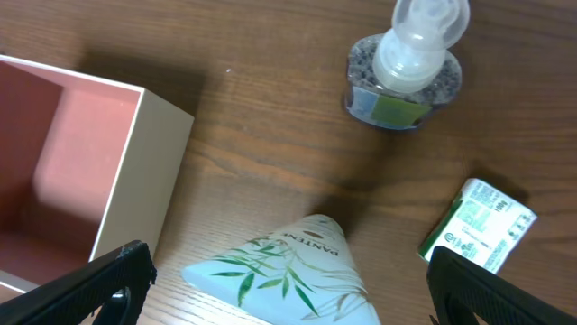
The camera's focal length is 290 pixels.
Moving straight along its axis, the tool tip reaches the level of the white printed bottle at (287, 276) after 1.9 centimeters.
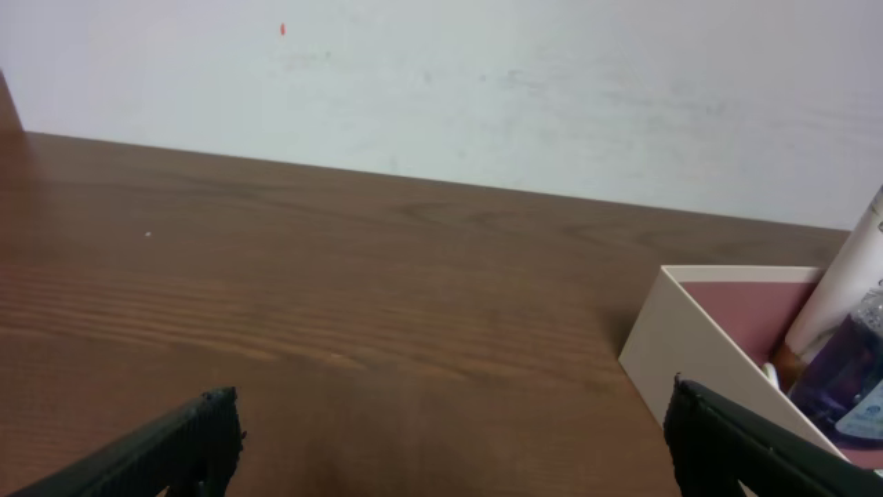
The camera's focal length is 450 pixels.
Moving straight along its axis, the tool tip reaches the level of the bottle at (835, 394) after 15.0 centimeters.
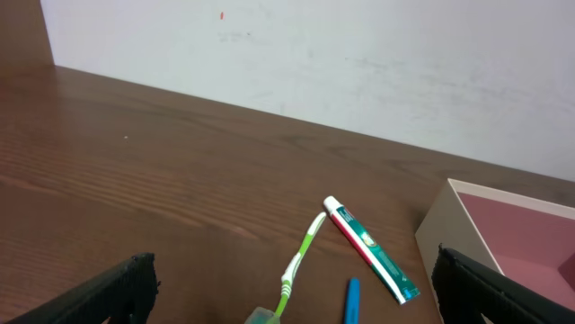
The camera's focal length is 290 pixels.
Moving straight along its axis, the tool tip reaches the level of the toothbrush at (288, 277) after 13.0 centimeters.
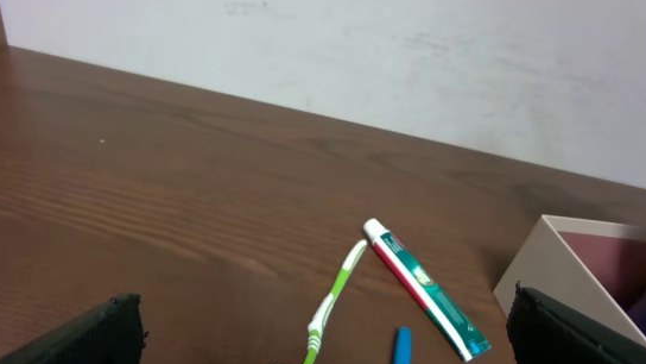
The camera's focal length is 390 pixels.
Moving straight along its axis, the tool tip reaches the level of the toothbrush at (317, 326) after 13.0 centimeters.
